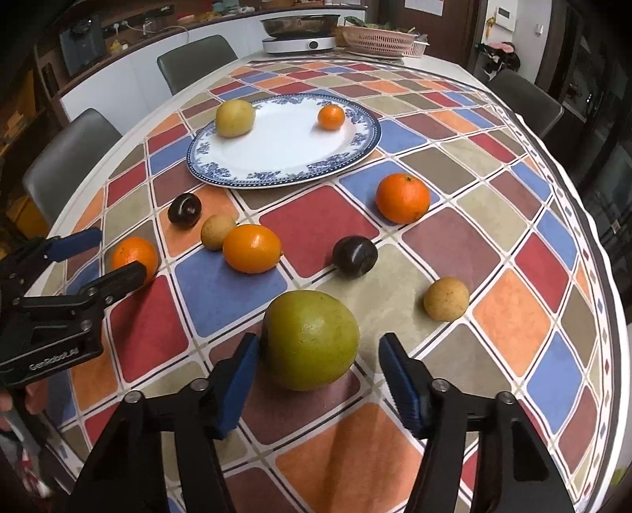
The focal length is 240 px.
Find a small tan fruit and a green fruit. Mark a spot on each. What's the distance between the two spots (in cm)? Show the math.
Small tan fruit: at (446, 298), depth: about 12.4 cm
Green fruit: at (310, 335), depth: about 9.2 cm
Offset in the image plane: about 7.6 cm
Depth offset = 12.4 - 9.2 = 3.2 cm
Straight-line distance = sqrt(offset in the image plane^2 + depth offset^2) = sqrt(7.6^2 + 3.2^2) = 8.2 cm
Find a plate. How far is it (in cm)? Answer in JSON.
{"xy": [286, 148], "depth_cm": 22.5}
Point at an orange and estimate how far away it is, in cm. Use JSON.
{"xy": [402, 198], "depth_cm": 15.4}
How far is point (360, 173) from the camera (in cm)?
20.7
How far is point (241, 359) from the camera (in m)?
0.089
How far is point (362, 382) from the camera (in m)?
0.124
